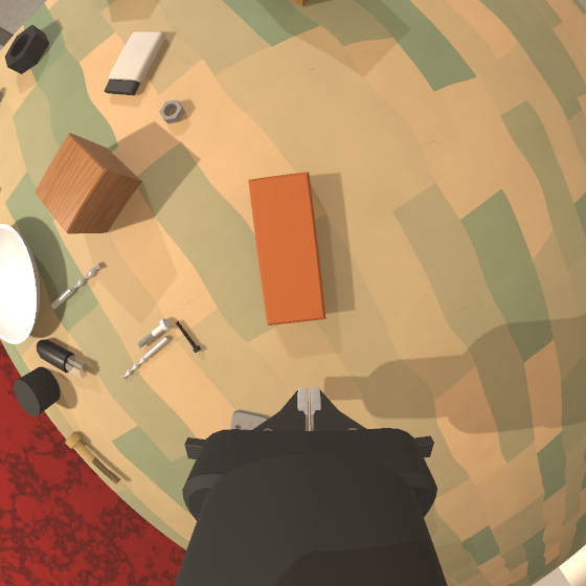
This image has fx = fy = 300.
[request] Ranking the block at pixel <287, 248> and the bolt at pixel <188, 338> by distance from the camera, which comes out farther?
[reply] The bolt is further.
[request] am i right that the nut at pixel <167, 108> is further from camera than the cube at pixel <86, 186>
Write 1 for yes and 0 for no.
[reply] 1
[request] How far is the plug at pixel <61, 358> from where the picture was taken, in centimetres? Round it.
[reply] Roughly 17 centimeters.
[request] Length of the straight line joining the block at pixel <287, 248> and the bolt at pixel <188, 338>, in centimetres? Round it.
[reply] 8 centimeters
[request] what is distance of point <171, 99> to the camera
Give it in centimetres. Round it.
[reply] Depth: 15 centimeters.
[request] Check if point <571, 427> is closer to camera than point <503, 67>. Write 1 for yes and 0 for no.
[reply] 0
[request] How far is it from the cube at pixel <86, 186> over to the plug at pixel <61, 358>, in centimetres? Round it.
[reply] Around 13 centimeters.
